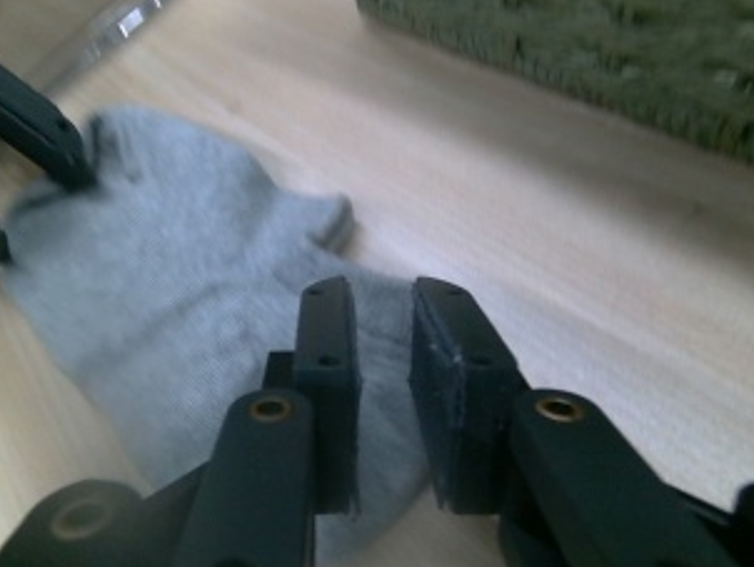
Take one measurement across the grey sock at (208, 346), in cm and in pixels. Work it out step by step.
Actual span ≈ 7.0 cm
Endpoints: (113, 421), (330, 253)
Apparent span = √((330 - 113)² + (421 - 253)²) = 274 px
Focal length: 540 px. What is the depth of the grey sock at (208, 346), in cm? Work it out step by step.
Distance = focal length · actual span / apparent span = 540 · 7.0 / 274 = 13.8 cm
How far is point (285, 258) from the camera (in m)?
0.129
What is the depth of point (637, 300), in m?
0.111
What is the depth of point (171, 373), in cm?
12.4
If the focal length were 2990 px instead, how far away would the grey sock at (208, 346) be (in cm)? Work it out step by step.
Distance = focal length · actual span / apparent span = 2990 · 7.0 / 274 = 76.4 cm
